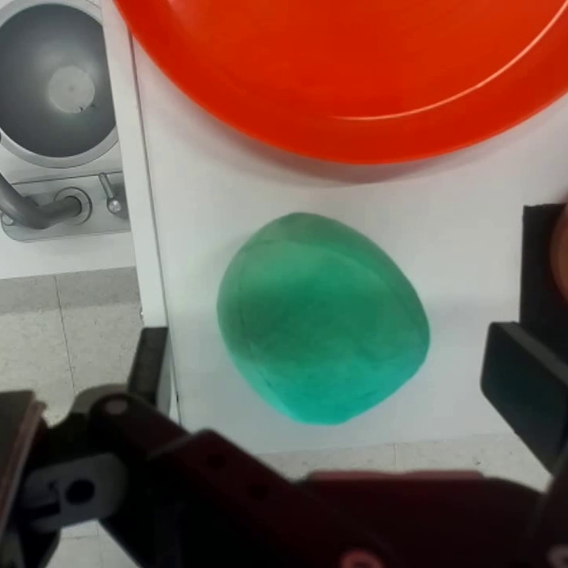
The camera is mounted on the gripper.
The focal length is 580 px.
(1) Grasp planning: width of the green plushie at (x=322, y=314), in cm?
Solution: I'd say 5.7 centimetres.
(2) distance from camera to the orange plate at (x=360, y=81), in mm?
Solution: 195 millimetres, roughly.
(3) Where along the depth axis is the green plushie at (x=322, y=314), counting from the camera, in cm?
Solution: 16.2 centimetres.
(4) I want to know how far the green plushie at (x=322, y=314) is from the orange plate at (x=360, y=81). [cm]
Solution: It's about 8.6 centimetres.
